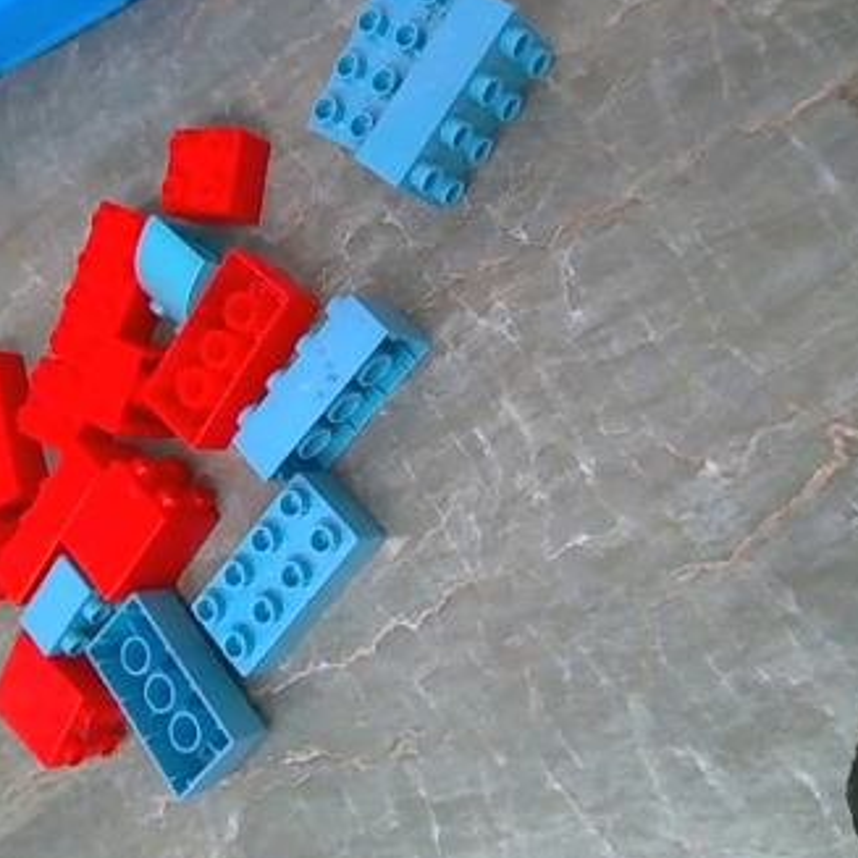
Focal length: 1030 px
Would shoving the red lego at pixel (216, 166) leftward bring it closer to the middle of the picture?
No
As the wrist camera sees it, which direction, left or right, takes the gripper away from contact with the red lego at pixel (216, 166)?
Right
